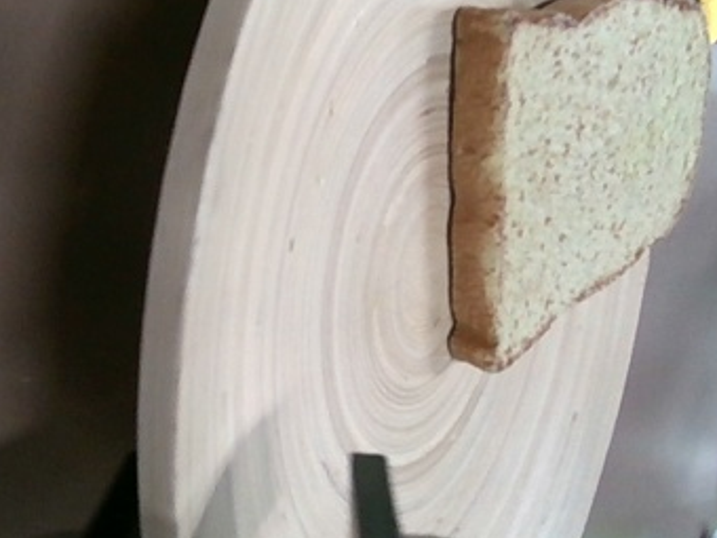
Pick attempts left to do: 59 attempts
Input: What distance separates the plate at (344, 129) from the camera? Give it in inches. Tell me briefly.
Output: The camera is 7.7 inches from the plate at (344, 129).
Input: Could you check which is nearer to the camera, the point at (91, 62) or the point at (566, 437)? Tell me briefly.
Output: The point at (91, 62) is the nearer one.
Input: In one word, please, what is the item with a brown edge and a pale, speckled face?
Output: Bread
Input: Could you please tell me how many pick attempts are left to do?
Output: 59 attempts
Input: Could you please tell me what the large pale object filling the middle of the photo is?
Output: It is a round wooden plate or board.
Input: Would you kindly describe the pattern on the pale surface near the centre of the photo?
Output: It has curved, concentric rings.
